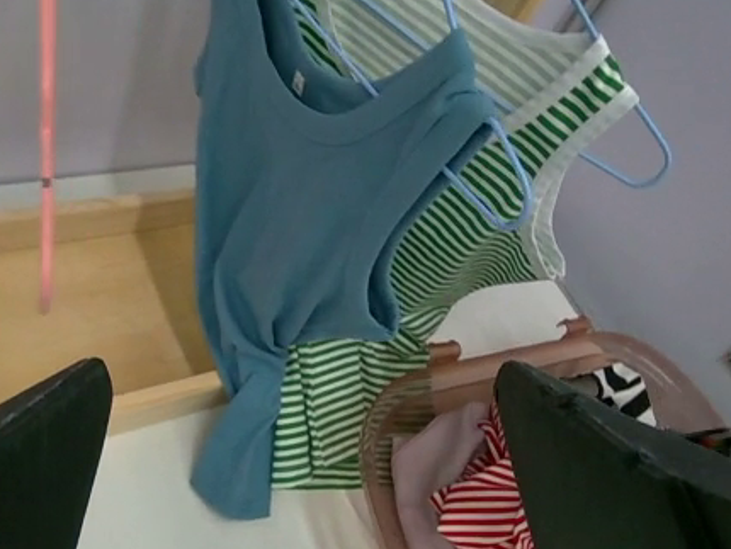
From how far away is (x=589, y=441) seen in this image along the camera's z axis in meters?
0.105

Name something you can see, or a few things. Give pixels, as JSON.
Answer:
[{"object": "thin blue wire hanger", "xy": [631, 182]}]

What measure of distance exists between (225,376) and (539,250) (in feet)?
0.972

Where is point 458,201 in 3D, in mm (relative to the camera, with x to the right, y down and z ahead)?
(72, -57, 533)

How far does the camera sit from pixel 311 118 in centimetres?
44.3

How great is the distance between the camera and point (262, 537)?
1.914 feet

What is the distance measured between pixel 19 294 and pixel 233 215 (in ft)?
0.801

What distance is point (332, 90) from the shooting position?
440mm

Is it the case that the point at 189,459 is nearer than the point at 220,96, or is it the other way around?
the point at 220,96

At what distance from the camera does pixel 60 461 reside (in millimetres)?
115

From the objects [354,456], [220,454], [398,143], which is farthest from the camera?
[354,456]

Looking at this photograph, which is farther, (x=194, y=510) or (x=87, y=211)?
(x=87, y=211)

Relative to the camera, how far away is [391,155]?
38.7cm

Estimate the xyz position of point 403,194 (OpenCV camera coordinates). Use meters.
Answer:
(0.021, -0.046, 0.386)

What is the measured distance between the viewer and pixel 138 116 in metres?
0.714

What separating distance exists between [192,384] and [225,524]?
5.03 inches

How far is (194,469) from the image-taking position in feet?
1.951

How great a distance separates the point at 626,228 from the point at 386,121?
63.8 centimetres
